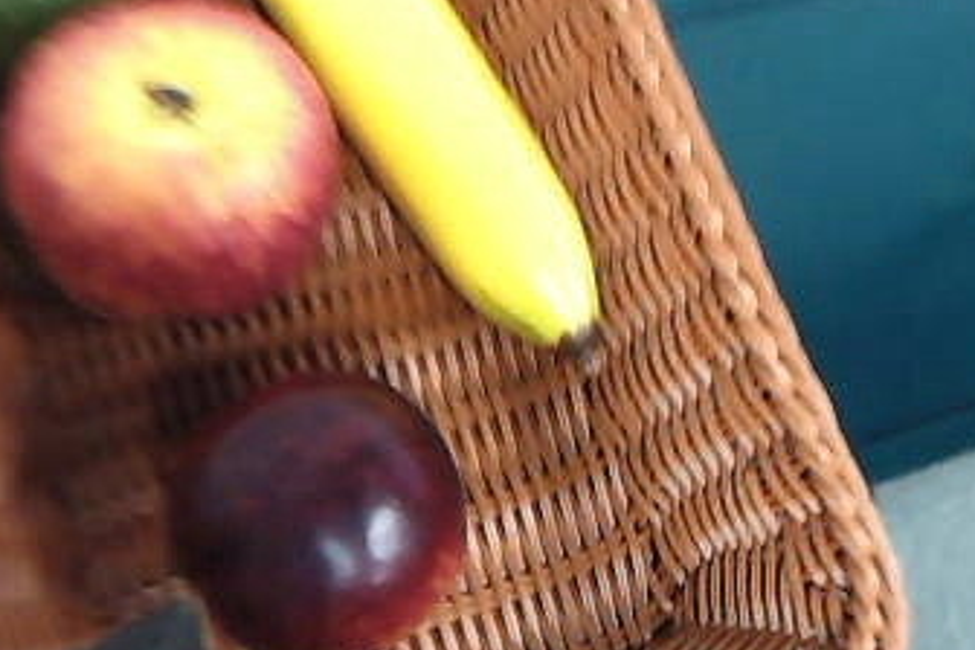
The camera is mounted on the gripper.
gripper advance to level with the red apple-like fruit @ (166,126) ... 159 mm
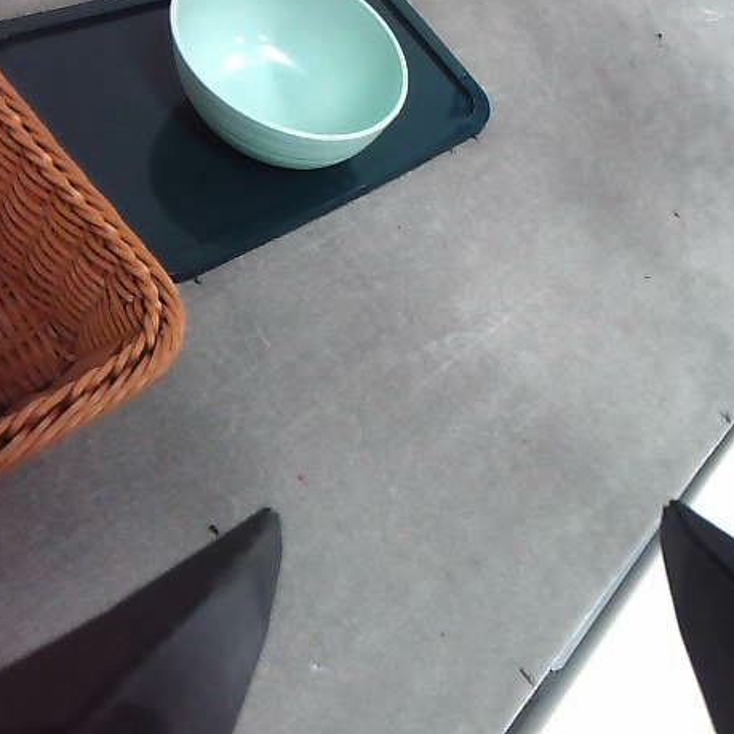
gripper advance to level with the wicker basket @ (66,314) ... 186 mm
